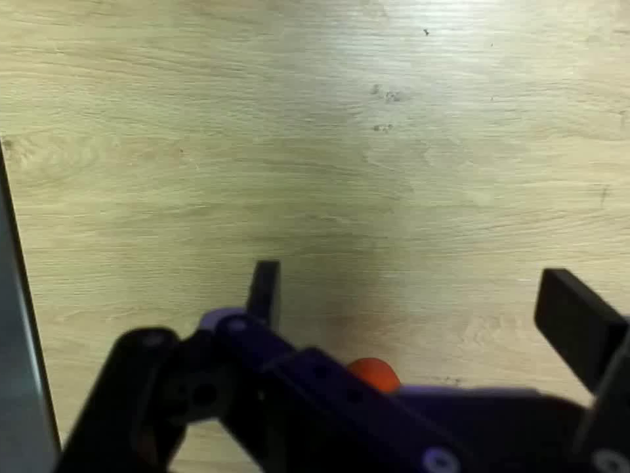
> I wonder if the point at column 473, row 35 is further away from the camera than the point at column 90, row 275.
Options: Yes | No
No
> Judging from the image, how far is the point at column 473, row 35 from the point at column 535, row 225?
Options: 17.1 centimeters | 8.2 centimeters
17.1 centimeters
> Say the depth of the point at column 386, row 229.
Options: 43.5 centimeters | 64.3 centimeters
43.5 centimeters
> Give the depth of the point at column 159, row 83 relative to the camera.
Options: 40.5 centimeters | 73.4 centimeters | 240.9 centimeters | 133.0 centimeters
40.5 centimeters
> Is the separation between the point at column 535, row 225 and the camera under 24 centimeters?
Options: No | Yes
No
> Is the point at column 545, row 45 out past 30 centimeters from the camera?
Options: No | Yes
Yes
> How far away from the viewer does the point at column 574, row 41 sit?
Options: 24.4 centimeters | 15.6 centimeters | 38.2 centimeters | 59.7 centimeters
38.2 centimeters
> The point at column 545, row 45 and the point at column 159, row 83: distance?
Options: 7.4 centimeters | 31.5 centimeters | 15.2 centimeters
31.5 centimeters
